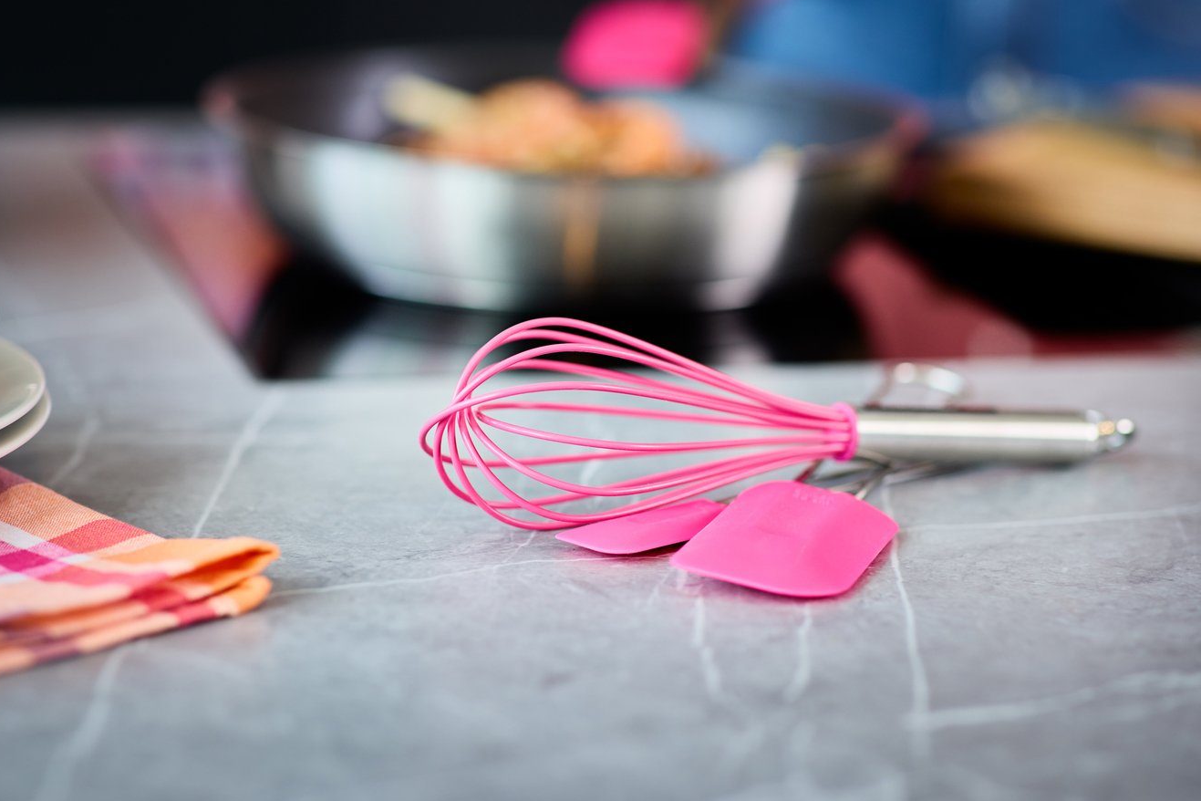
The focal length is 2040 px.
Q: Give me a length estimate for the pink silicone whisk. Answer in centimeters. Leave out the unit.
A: 23.2
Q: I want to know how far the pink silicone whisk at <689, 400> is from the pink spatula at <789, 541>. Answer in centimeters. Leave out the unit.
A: 5.7
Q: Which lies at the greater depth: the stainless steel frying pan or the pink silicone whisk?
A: stainless steel frying pan
